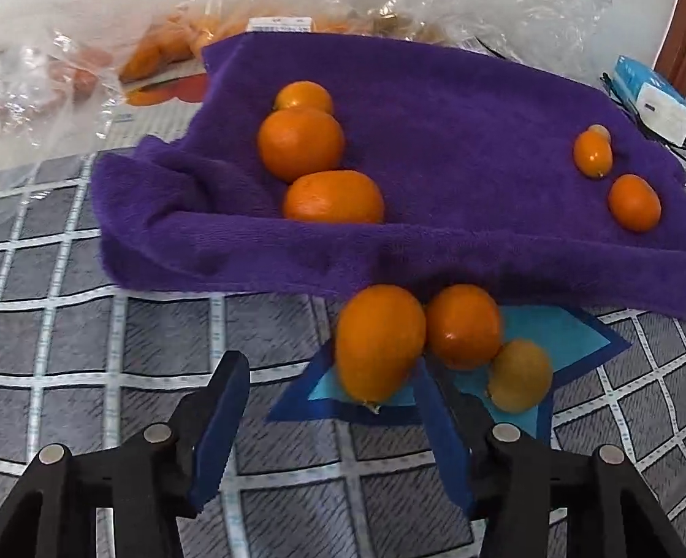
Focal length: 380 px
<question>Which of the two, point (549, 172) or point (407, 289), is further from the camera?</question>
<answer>point (549, 172)</answer>
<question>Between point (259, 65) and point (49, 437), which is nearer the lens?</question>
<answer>point (49, 437)</answer>
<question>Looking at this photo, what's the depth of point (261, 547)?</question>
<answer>9.8 centimetres</answer>
